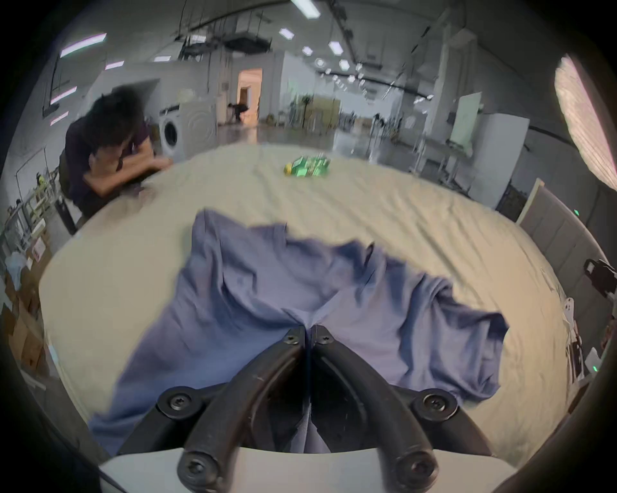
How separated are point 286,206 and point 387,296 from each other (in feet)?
0.87

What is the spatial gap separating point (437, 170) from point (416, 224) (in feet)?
15.79

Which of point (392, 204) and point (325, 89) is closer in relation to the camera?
point (392, 204)

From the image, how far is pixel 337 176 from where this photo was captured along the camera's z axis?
0.57 m

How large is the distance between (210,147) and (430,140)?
3.21 metres

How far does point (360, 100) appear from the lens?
15.991 feet

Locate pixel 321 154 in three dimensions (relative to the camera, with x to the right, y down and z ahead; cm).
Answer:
(5.9, -43.5, 79.0)

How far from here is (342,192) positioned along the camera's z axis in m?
0.47

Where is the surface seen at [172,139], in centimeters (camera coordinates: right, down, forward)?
(-165.4, -131.9, 156.3)

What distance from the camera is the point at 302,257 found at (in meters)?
0.26

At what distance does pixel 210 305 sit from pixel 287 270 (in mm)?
108

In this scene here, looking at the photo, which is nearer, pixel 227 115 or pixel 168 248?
pixel 168 248

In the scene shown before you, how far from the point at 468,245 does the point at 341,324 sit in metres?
0.44

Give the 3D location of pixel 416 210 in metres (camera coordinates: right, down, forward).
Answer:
(0.310, -0.106, 0.462)

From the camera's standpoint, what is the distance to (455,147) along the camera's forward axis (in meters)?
2.18

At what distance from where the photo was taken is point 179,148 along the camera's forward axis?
1614 millimetres

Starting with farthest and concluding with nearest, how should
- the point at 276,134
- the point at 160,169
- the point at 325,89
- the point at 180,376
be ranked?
the point at 325,89
the point at 276,134
the point at 160,169
the point at 180,376

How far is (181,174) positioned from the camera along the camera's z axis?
1.634ft

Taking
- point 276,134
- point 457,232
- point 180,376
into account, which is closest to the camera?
point 180,376

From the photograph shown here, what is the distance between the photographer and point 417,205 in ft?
1.61

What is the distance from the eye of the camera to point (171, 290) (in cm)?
19.8

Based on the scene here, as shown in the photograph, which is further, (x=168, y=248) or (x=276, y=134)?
(x=276, y=134)

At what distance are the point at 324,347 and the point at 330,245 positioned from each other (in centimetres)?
21.4
